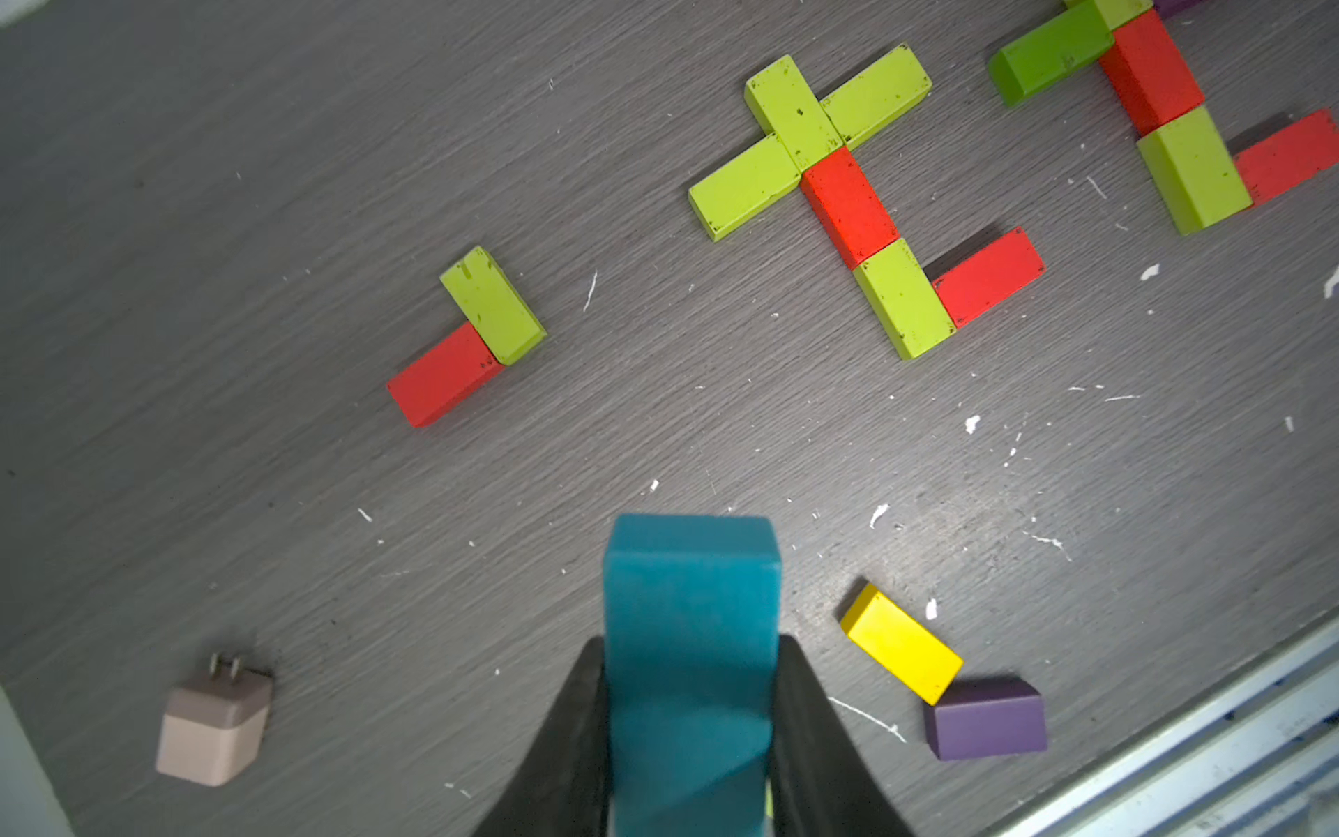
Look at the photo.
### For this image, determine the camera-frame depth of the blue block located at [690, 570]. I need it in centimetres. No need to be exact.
7 centimetres

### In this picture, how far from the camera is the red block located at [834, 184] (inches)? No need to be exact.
10 inches

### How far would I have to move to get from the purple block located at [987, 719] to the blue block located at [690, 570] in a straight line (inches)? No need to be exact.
11 inches

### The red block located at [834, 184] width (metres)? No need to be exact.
0.03 metres

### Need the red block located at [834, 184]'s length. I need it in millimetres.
58 millimetres

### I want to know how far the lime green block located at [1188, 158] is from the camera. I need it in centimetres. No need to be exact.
26 centimetres

